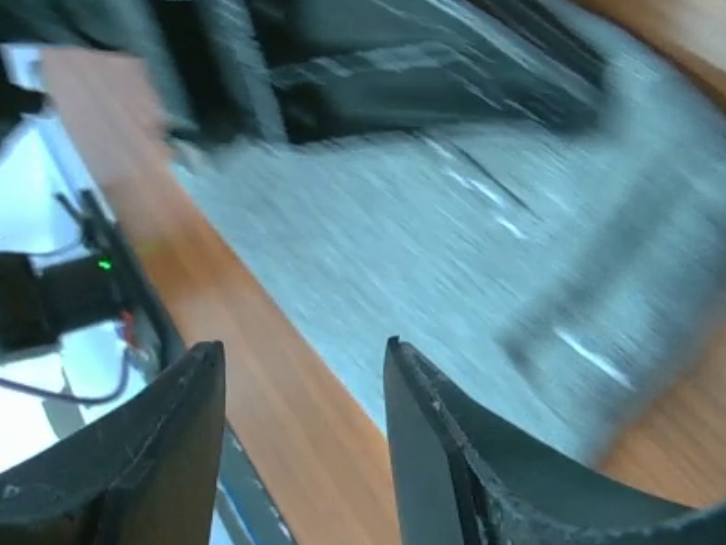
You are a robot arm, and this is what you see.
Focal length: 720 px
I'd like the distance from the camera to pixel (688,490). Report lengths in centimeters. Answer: 19.2
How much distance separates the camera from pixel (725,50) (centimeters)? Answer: 15.2
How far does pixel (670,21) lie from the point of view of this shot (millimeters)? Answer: 160
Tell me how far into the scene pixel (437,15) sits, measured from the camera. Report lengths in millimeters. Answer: 159
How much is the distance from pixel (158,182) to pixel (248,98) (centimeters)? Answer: 33.7
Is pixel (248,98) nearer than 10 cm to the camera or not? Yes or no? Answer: no
